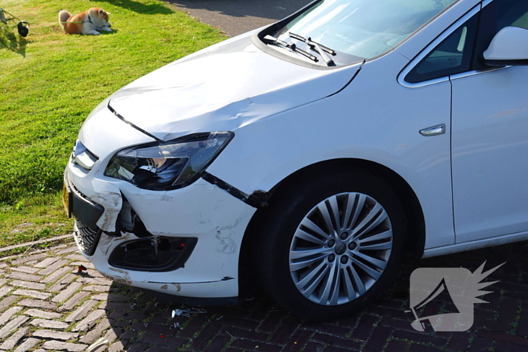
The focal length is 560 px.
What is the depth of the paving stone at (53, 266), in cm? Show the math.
Endpoints: (40, 274), (66, 259)
Real size: about 20.3 cm
Size in pixels = sqrt((66 - 40)^2 + (274 - 259)^2) = 30 px
Depth = focal length * real size / size in pixels = 560 * 20.3 / 30 = 378.9 cm
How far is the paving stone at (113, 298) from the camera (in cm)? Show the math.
Endpoints: (91, 296), (130, 299)
Real size: about 24.6 cm
Size in pixels = sqrt((130 - 91)^2 + (299 - 296)^2) = 39 px
Depth = focal length * real size / size in pixels = 560 * 24.6 / 39 = 353.2 cm
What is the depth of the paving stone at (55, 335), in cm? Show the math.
Endpoints: (33, 332), (77, 337)
Real size: about 24.8 cm
Size in pixels = sqrt((77 - 33)^2 + (337 - 332)^2) = 44 px
Depth = focal length * real size / size in pixels = 560 * 24.8 / 44 = 315.6 cm
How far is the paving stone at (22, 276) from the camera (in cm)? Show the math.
Endpoints: (9, 274), (41, 278)
Real size: about 21.8 cm
Size in pixels = sqrt((41 - 9)^2 + (278 - 274)^2) = 32 px
Depth = focal length * real size / size in pixels = 560 * 21.8 / 32 = 381.5 cm
